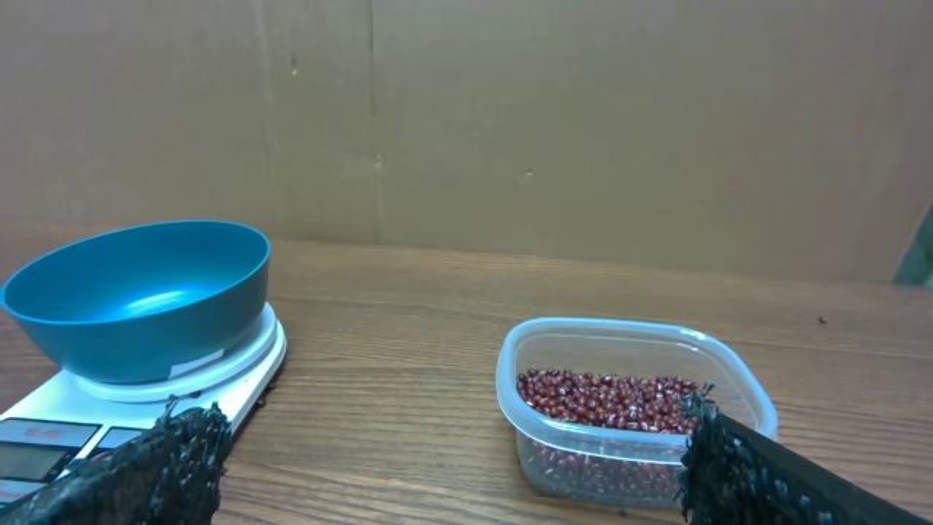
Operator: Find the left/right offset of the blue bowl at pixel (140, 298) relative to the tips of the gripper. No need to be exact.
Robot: left 0.28 m
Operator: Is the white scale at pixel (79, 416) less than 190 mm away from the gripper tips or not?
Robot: no
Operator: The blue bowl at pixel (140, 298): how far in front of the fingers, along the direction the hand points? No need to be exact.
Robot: 0.28 m
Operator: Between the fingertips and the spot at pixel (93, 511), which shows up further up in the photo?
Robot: the fingertips
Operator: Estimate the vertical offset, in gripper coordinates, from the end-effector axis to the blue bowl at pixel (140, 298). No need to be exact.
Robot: down 0.13 m
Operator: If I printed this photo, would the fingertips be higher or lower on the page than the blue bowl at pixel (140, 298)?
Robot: lower
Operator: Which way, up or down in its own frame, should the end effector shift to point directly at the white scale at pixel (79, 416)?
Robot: down
